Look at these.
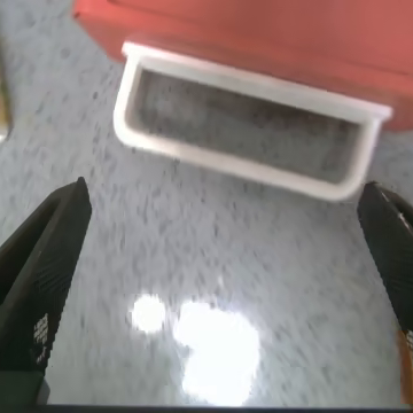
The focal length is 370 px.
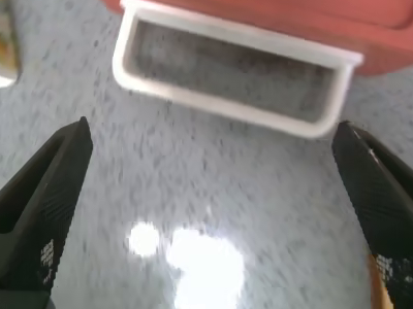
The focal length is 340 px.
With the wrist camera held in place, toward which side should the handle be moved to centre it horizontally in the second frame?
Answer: left
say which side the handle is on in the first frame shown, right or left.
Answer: right
